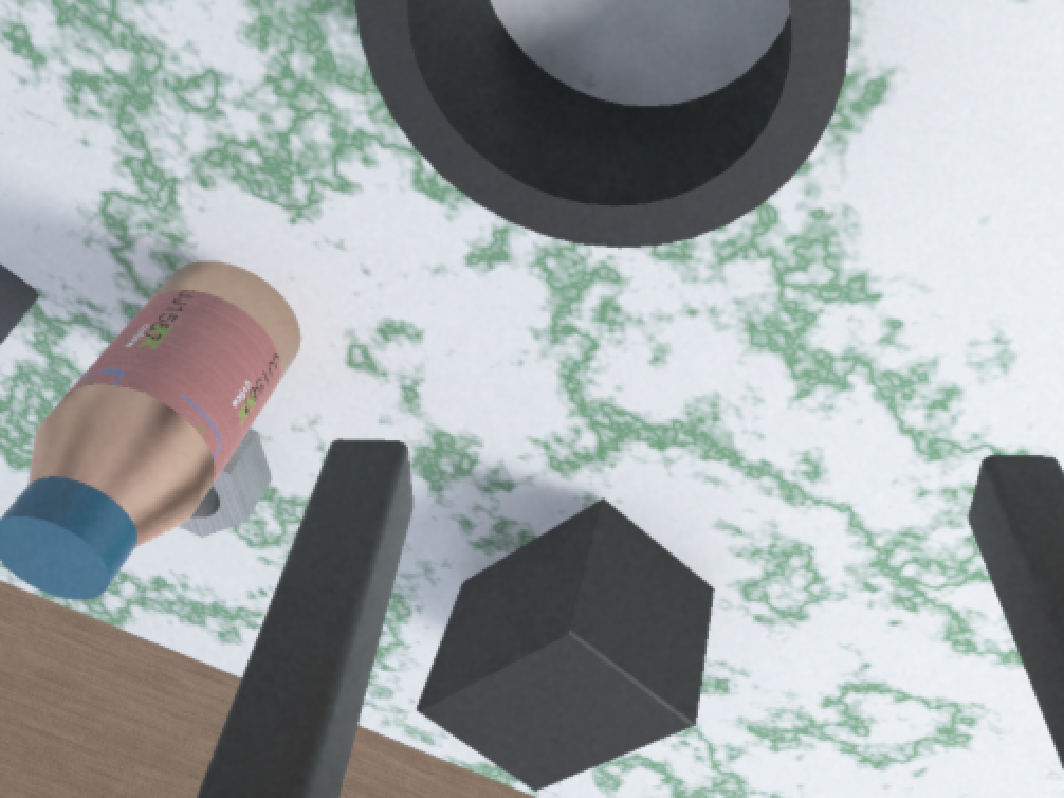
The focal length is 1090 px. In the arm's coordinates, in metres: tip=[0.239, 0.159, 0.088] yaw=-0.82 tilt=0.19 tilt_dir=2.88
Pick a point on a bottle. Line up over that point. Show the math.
Bottle: at (147, 428)
Going straight down, the gripper lands at: (773, 10)
Offset right in the picture ≈ -0.143 m
Offset up in the picture ≈ -0.099 m
Picture right, in the arm's axes = (cos(yaw), sin(yaw)) = (cos(-0.82), sin(-0.82)) = (0.682, -0.731)
Picture up, in the arm's axes = (-sin(yaw), cos(yaw)) = (0.731, 0.682)
Move = offset right * picture right + offset up * picture up = -0.143 * (0.682, -0.731) + (-0.099) * (0.731, 0.682) = (-0.170, 0.037) m
Target = tip + move = (0.239, 0.159) + (-0.170, 0.037) = (0.069, 0.196) m
Length of the move = sqrt((-0.170)^2 + 0.037^2) = 0.174 m
Already lined up (within 0.02 m)? 0.174 >= 0.02, so no
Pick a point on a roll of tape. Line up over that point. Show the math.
Roll of tape: at (561, 130)
Going straight down, the gripper lands at: (773, 10)
Offset right in the picture ≈ -0.046 m
Offset up in the picture ≈ -0.026 m
Picture right, in the arm's axes = (cos(yaw), sin(yaw)) = (cos(-0.82), sin(-0.82)) = (0.682, -0.731)
Picture up, in the arm's axes = (-sin(yaw), cos(yaw)) = (0.731, 0.682)
Move = offset right * picture right + offset up * picture up = -0.046 * (0.682, -0.731) + (-0.026) * (0.731, 0.682) = (-0.050, 0.016) m
Target = tip + move = (0.239, 0.159) + (-0.050, 0.016) = (0.189, 0.175) m
Length of the move = sqrt((-0.050)^2 + 0.016^2) = 0.052 m
Already lined up (within 0.02 m)? 0.052 >= 0.02, so no
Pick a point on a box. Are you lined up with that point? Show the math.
Box: at (572, 650)
Going straight down, the gripper lands at: (773, 10)
Offset right in the picture ≈ -0.036 m
Offset up in the picture ≈ -0.180 m
Picture right, in the arm's axes = (cos(yaw), sin(yaw)) = (cos(-0.82), sin(-0.82)) = (0.682, -0.731)
Picture up, in the arm's axes = (-sin(yaw), cos(yaw)) = (0.731, 0.682)
Move = offset right * picture right + offset up * picture up = -0.036 * (0.682, -0.731) + (-0.180) * (0.731, 0.682) = (-0.156, -0.096) m
Target = tip + move = (0.239, 0.159) + (-0.156, -0.096) = (0.083, 0.063) m
Length of the move = sqrt((-0.156)^2 + (-0.096)^2) = 0.183 m
Lined up (within 0.02 m)? 0.183 >= 0.02, so no
